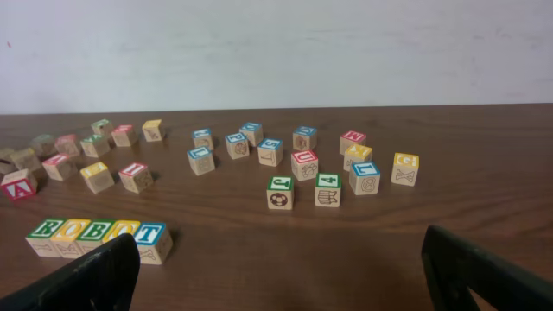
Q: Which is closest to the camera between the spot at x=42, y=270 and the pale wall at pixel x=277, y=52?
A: The closer one is the spot at x=42, y=270.
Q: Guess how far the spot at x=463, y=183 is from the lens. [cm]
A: About 37cm from the camera.
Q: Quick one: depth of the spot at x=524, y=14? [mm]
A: Depth: 497mm.
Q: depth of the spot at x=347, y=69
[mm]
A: Depth: 573mm.
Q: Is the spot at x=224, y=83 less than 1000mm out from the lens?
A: yes
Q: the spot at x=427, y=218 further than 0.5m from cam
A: no
